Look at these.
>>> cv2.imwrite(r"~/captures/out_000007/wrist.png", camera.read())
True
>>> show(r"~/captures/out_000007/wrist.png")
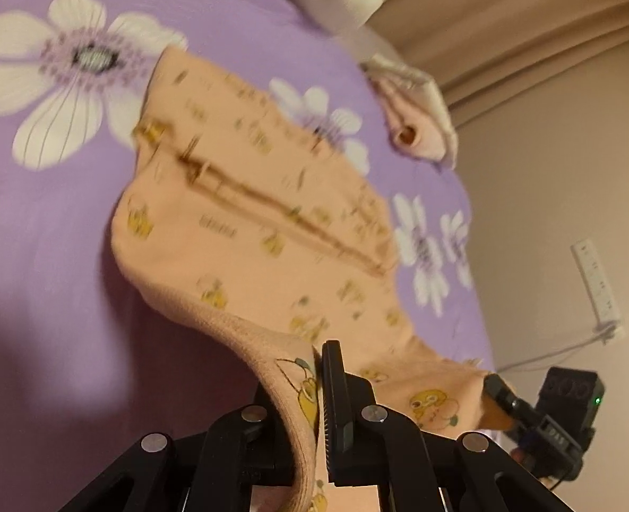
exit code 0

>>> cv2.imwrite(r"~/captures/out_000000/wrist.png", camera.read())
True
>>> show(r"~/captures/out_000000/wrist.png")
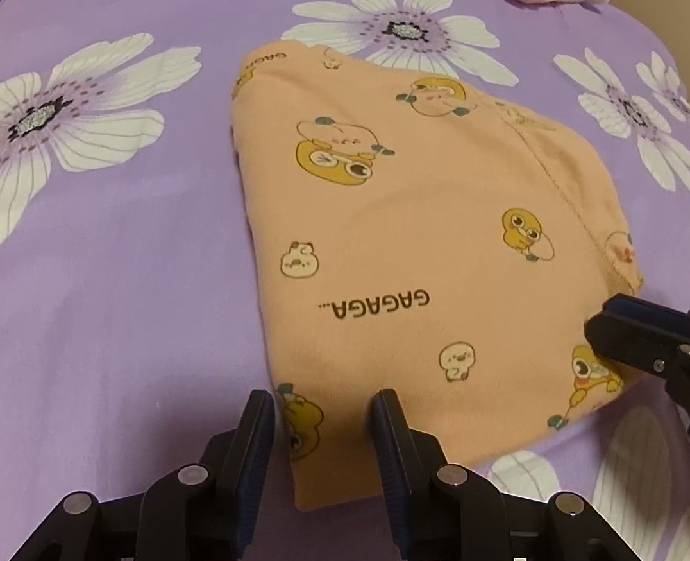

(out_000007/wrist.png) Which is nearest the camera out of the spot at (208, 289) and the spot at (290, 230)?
the spot at (208, 289)
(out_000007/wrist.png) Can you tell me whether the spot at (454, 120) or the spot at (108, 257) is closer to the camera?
the spot at (108, 257)
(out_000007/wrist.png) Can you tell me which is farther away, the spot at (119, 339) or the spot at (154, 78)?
the spot at (154, 78)
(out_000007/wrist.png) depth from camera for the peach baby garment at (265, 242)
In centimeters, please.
27.0 centimeters
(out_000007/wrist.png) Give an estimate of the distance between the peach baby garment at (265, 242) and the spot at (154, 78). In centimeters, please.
18.4 centimeters
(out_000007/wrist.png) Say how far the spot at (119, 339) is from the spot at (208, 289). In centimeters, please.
7.0 centimeters
